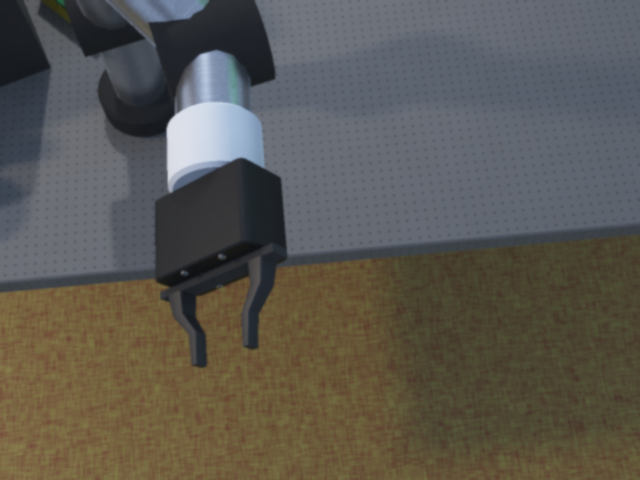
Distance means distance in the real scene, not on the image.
**Can you measure the point at [274, 434] to the point at [90, 296]?**
463 mm

**I want the one farther from the camera, the point at [45, 84] or the point at [263, 296].**
the point at [45, 84]

**Give the depth of the point at [413, 84] relative to the camera.**
989 mm

**What's the z-distance of the point at [90, 296] from the camera?**
1764 mm

